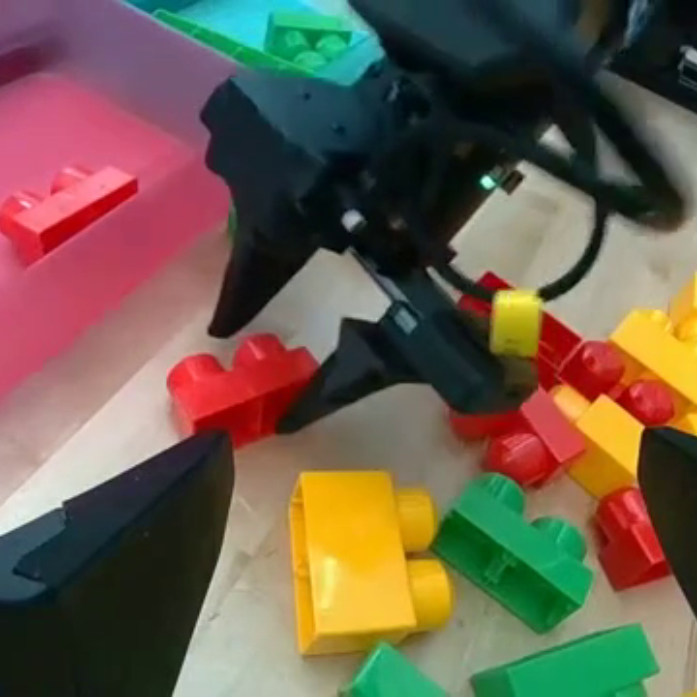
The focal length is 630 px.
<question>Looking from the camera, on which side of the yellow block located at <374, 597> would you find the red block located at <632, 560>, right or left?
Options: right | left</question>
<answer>right</answer>
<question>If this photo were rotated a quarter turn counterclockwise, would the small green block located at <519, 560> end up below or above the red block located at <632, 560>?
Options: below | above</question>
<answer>below</answer>
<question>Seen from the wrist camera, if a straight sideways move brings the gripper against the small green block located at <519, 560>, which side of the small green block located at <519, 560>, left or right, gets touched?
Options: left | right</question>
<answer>left</answer>
